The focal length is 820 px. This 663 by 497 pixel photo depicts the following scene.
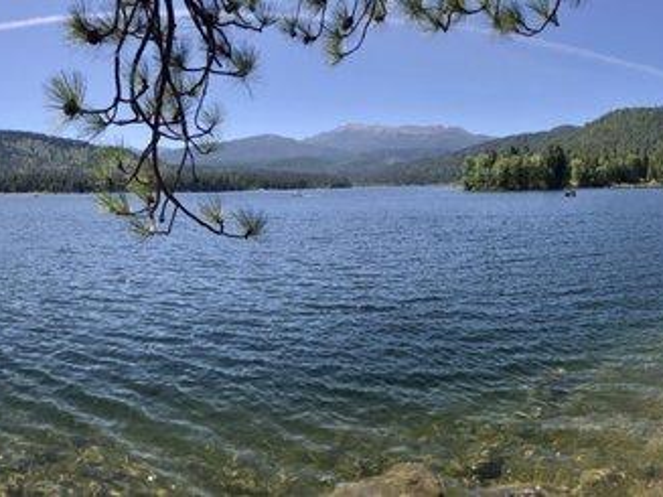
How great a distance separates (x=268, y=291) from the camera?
33559 millimetres

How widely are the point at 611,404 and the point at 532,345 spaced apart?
5.76 metres

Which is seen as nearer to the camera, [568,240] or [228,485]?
[228,485]

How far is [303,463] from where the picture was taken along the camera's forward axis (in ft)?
45.0

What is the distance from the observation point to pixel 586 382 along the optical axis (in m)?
18.7

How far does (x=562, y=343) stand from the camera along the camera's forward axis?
22989 mm

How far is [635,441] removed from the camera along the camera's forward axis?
47.6ft

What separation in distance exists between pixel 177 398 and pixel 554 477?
7.97 m

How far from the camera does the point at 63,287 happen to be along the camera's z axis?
117 feet

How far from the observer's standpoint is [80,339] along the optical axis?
23.6 metres

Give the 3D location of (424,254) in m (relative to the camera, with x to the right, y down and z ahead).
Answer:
(5.33, 0.35, 48.25)

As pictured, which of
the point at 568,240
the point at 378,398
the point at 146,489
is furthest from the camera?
the point at 568,240

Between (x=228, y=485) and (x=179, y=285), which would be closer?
(x=228, y=485)

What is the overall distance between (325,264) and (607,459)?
30.8 meters

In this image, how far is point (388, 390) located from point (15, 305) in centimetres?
1808

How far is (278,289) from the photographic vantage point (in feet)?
112

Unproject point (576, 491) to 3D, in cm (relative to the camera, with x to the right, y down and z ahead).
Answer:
(357, 356, 1242)

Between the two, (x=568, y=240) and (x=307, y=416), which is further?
(x=568, y=240)

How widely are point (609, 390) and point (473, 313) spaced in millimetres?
9749

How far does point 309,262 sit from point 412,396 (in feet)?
91.1

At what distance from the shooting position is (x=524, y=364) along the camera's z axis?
2050 centimetres

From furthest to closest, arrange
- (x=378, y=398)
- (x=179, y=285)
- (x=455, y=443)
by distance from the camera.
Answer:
(x=179, y=285), (x=378, y=398), (x=455, y=443)

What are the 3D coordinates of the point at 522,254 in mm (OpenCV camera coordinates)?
(10559, 340, 47070)
